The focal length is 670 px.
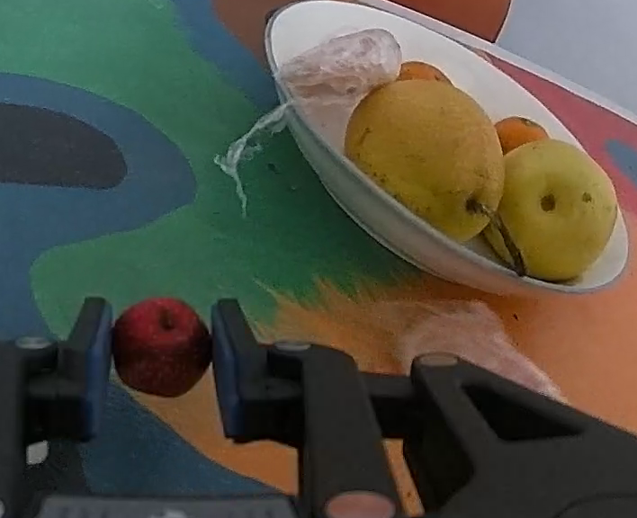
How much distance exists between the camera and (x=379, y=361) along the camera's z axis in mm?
231

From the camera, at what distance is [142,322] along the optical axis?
0.432 feet

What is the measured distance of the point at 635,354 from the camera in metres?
0.32

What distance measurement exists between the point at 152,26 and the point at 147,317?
0.23 meters

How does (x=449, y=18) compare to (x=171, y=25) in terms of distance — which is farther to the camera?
(x=449, y=18)

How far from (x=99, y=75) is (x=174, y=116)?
0.124 ft

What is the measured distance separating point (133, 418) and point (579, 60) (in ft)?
4.75

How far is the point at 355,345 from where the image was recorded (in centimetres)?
23.1

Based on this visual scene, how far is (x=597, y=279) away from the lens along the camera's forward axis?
0.28 metres

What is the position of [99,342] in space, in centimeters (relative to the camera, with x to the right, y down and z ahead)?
(-3.9, 1.6, 11.7)

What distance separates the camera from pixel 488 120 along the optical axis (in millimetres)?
245

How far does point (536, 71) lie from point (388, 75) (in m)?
0.38

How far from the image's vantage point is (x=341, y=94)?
0.795 ft

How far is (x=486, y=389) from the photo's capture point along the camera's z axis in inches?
3.88

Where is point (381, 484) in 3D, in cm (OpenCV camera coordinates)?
(0.8, 2.5, 7.2)

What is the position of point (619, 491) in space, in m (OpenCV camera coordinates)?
(0.035, 0.027, 0.068)

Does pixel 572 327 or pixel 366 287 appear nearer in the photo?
pixel 366 287

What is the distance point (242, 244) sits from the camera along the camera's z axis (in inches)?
9.44

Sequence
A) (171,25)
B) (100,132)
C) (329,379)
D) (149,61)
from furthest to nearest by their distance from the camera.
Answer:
1. (171,25)
2. (149,61)
3. (100,132)
4. (329,379)

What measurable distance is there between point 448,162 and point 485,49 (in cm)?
36.6

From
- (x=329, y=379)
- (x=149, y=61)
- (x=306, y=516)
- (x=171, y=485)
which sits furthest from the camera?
(x=149, y=61)

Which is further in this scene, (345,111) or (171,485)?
(345,111)

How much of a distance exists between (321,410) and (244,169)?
0.629 feet
